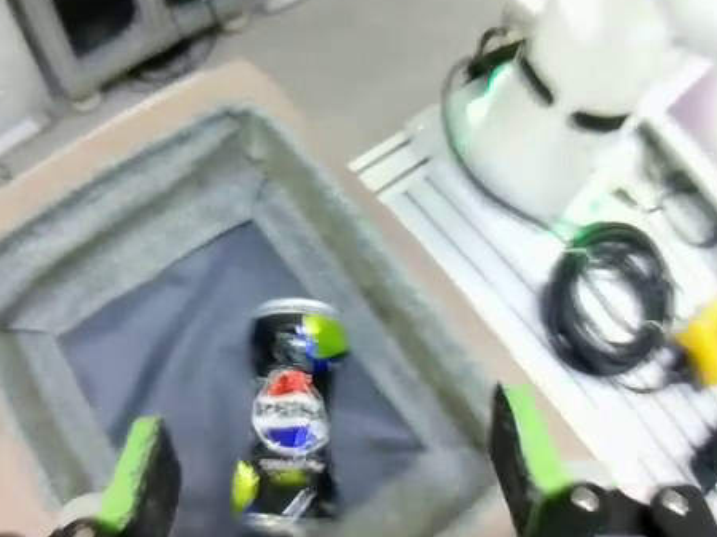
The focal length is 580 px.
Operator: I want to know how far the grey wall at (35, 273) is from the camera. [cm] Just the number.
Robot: 32.7
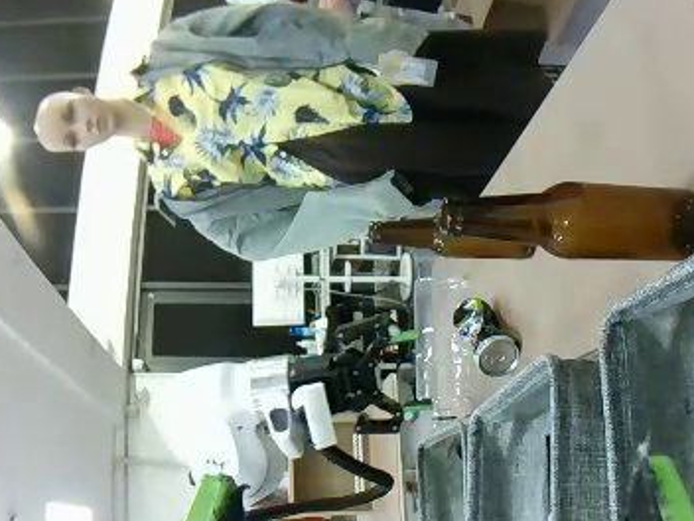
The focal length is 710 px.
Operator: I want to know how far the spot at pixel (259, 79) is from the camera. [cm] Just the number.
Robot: 139.0
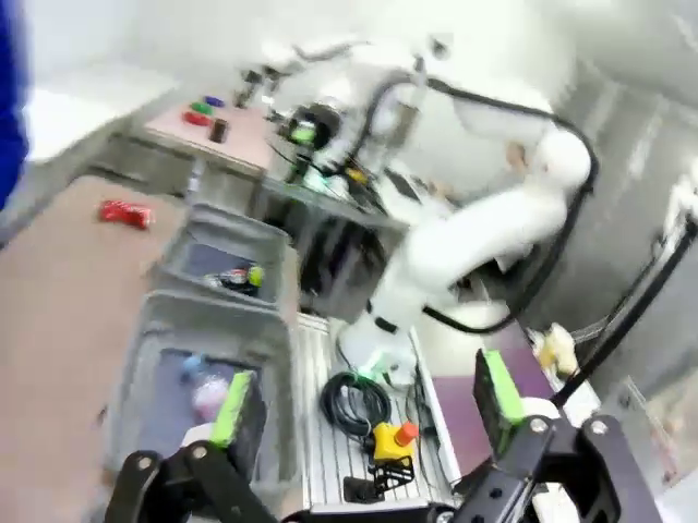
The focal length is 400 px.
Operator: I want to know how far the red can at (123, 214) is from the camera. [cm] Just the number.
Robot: 74.1
